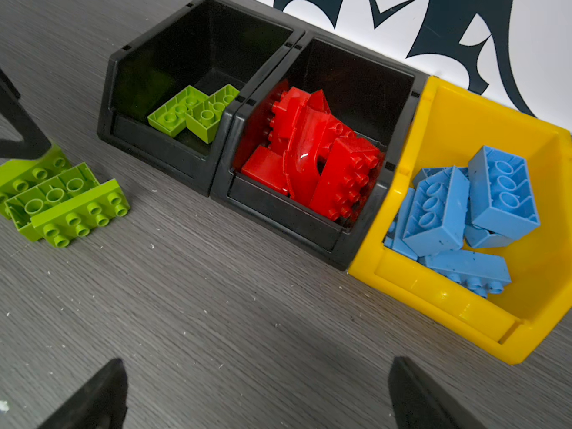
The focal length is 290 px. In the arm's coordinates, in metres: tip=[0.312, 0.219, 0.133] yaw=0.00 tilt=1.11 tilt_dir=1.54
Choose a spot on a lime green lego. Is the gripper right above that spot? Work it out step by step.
Lime green lego: at (69, 221)
Going straight down, the gripper lands at: (258, 405)
Offset right in the image ≈ -0.147 m
Offset up in the image ≈ 0.106 m
Image right, in the arm's axes = (cos(yaw), sin(yaw)) = (cos(0.00), sin(0.00)) = (1.000, 0.000)
Image up, in the arm's axes = (-sin(yaw), cos(yaw)) = (0.000, 1.000)
Move = offset right × image right + offset up × image up = -0.147 × (1.000, 0.000) + 0.106 × (0.000, 1.000) = (-0.147, 0.106) m
New position = tip + move = (0.312, 0.219) + (-0.147, 0.106) = (0.165, 0.325) m
Length of the move = √((-0.147)² + 0.106²) = 0.181 m
Lined up (within 0.02 m)? 0.181 ≥ 0.02, so no
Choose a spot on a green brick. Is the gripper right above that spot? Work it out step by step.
Green brick: at (17, 175)
Going straight down, the gripper lands at: (258, 405)
Offset right in the image ≈ -0.195 m
Offset up in the image ≈ 0.137 m
Image right, in the arm's axes = (cos(yaw), sin(yaw)) = (cos(0.00), sin(0.00)) = (1.000, 0.000)
Image up, in the arm's axes = (-sin(yaw), cos(yaw)) = (0.000, 1.000)
Move = offset right × image right + offset up × image up = -0.195 × (1.000, 0.000) + 0.137 × (0.000, 1.000) = (-0.195, 0.137) m
New position = tip + move = (0.312, 0.219) + (-0.195, 0.137) = (0.117, 0.356) m
Length of the move = √((-0.195)² + 0.137²) = 0.238 m
Lined up (within 0.02 m)? 0.238 ≥ 0.02, so no
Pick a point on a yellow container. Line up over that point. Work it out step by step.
Yellow container: at (507, 323)
Going straight down, the gripper lands at: (258, 405)
Offset right in the image ≈ 0.155 m
Offset up in the image ≈ 0.039 m
Image right, in the arm's axes = (cos(yaw), sin(yaw)) = (cos(0.00), sin(0.00)) = (1.000, 0.000)
Image up, in the arm's axes = (-sin(yaw), cos(yaw)) = (0.000, 1.000)
Move = offset right × image right + offset up × image up = 0.155 × (1.000, 0.000) + 0.039 × (0.000, 1.000) = (0.155, 0.039) m
New position = tip + move = (0.312, 0.219) + (0.155, 0.039) = (0.467, 0.258) m
Length of the move = √(0.155² + 0.039²) = 0.160 m
Already lined up (within 0.02 m)? 0.160 ≥ 0.02, so no
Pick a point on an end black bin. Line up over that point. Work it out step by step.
End black bin: at (217, 45)
Going straight down, the gripper lands at: (258, 405)
Offset right in the image ≈ -0.058 m
Offset up in the image ≈ 0.331 m
Image right, in the arm's axes = (cos(yaw), sin(yaw)) = (cos(0.00), sin(0.00)) = (1.000, 0.000)
Image up, in the arm's axes = (-sin(yaw), cos(yaw)) = (0.000, 1.000)
Move = offset right × image right + offset up × image up = -0.058 × (1.000, 0.000) + 0.331 × (0.000, 1.000) = (-0.058, 0.331) m
New position = tip + move = (0.312, 0.219) + (-0.058, 0.331) = (0.254, 0.550) m
Length of the move = √((-0.058)² + 0.331²) = 0.336 m
Already lined up (within 0.02 m)? 0.336 ≥ 0.02, so no
